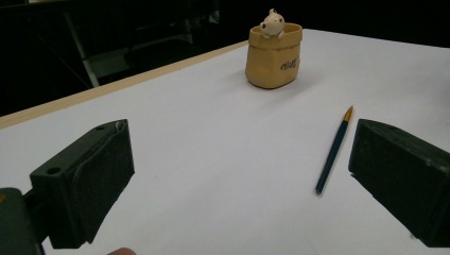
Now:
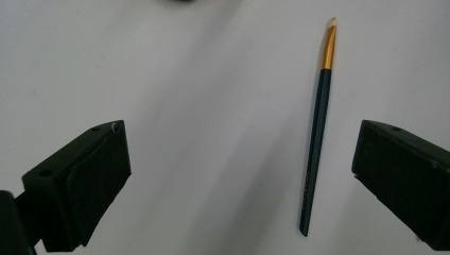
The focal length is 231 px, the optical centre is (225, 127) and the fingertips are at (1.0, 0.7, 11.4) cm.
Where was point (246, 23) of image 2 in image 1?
[298, 102]
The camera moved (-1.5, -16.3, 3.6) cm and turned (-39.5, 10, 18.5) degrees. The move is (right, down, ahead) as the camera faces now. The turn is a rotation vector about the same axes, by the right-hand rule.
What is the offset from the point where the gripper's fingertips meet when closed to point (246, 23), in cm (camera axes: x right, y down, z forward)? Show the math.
Match in image 1: (298, 102)
Lens distortion: small
With the camera's turn undone = (298, 102) rotated by (39.5, -10, -18.5) degrees = (227, -129)
Disparity in y = -129 - 23 = -152 px
Pixels from centre = -129 - 127 = -256 px
Depth = (focal length * move down - pixels from centre * move ahead) / disparity = (231 * (-16.3) - (-256) * 3.6) / (-152) = (-3765.3 - (-921.6)) / (-152) = -2843.7 / (-152) = 18.7 cm
Right of the camera = (x - centre x) * depth / focal length = (246 - 225) * 18.7 / 231 = 1.7 cm
Down from the camera = (y - centre y) * depth / focal length = (23 - 127) * 18.7 / 231 = -8.4 cm
From the fingertips = (right, down, depth) - fingertips = (1.7, -8.4, 18.7) - (1.0, 0.7, 11.4) = (0.7, -9.1, 7.3) cm
Between the fingers? no
